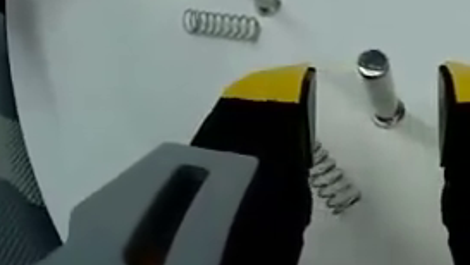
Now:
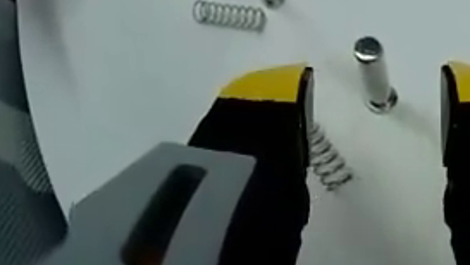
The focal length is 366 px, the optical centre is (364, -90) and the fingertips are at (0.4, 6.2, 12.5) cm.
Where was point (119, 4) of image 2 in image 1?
[106, 14]
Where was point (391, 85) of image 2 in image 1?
[398, 98]
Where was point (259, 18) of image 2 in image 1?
[253, 27]
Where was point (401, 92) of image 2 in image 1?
[408, 105]
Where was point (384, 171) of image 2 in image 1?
[390, 185]
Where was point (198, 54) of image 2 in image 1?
[190, 63]
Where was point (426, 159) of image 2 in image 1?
[429, 169]
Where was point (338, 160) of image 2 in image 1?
[344, 181]
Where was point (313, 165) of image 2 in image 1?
[317, 184]
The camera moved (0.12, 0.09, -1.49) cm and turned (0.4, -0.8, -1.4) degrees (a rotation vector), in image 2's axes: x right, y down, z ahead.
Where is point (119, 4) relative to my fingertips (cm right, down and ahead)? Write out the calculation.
In image 1: (106, 14)
Lens distortion: too large to triangulate
Estimated depth ≈ 25.2 cm
Right of the camera ≈ -20.7 cm
Down from the camera ≈ 7.9 cm
From the fingertips = (right, down, depth) − fingertips = (-20.7, 7.9, 25.2) − (0.4, 6.2, 12.5) = (-21.1, 1.7, 12.7) cm
If I closed now, would that point be between the fingertips? no
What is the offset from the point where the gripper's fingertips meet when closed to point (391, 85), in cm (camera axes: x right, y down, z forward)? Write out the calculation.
In image 1: (398, 98)
Lens distortion: too large to triangulate
Estimated depth ≈ 18.2 cm
Right of the camera ≈ 1.5 cm
Down from the camera ≈ 9.5 cm
From the fingertips = (right, down, depth) − fingertips = (1.5, 9.5, 18.2) − (0.4, 6.2, 12.5) = (1.1, 3.3, 5.7) cm
If I closed now, would that point be between the fingertips? no
